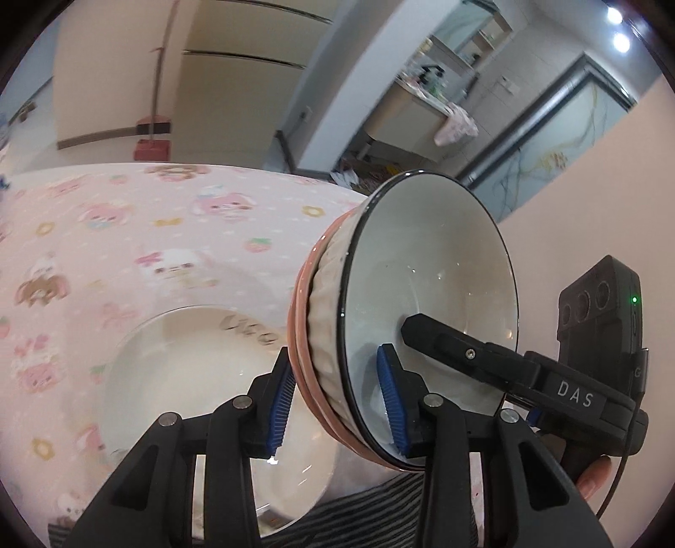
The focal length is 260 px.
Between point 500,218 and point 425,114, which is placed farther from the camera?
point 500,218

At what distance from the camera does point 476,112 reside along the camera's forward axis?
1513 mm

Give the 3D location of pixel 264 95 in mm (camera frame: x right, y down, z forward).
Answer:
(-316, -817, 869)

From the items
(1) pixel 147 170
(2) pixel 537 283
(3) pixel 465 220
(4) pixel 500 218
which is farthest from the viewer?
(4) pixel 500 218

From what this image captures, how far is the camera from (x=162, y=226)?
0.263 meters

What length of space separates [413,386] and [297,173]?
5.420 ft

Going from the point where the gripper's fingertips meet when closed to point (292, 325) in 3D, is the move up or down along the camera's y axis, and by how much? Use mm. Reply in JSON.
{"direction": "up", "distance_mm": 20}

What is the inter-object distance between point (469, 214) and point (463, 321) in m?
0.062

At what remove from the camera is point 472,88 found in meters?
1.453

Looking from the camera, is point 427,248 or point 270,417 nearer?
point 270,417

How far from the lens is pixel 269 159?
4.908ft

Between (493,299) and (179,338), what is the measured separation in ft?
0.797

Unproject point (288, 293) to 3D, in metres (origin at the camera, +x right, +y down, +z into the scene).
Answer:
(-0.058, 0.011, 0.308)

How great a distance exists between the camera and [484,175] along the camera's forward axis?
1.769m

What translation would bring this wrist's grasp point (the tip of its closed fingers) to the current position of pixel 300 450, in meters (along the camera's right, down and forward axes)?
(-0.033, 0.116, 0.068)

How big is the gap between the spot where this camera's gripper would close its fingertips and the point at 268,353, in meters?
0.125

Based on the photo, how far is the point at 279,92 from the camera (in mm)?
883

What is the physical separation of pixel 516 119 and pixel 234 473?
2.202m

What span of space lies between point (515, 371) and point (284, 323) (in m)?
0.242

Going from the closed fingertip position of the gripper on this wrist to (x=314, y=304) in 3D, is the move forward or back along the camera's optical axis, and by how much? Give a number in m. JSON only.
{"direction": "back", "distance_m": 0.048}

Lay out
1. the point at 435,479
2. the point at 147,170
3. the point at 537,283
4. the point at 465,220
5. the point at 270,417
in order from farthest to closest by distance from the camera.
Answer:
the point at 537,283
the point at 147,170
the point at 465,220
the point at 270,417
the point at 435,479

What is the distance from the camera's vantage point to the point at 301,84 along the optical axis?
1287mm

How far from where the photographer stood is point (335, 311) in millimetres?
73

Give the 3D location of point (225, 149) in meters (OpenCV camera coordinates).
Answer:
(-0.552, -0.666, 1.071)

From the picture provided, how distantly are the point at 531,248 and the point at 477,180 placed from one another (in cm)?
169.6

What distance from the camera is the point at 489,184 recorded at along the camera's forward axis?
5.752 feet

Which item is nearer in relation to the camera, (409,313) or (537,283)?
(409,313)
